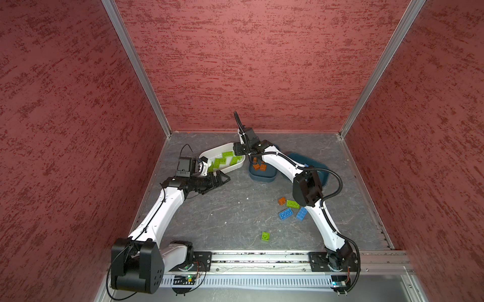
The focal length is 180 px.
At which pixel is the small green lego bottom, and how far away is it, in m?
(265, 236), 0.834 m
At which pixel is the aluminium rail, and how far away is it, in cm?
(372, 262), 76.9 cm
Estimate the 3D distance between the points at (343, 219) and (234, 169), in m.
0.604
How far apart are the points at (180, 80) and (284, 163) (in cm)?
73.0
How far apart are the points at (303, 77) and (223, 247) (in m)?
0.921
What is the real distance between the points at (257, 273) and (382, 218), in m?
0.686
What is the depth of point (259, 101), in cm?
108.6
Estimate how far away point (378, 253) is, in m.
0.790
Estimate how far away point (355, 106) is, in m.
1.109
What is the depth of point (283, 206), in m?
0.912
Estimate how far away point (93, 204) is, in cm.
66.3
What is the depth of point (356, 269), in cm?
73.5
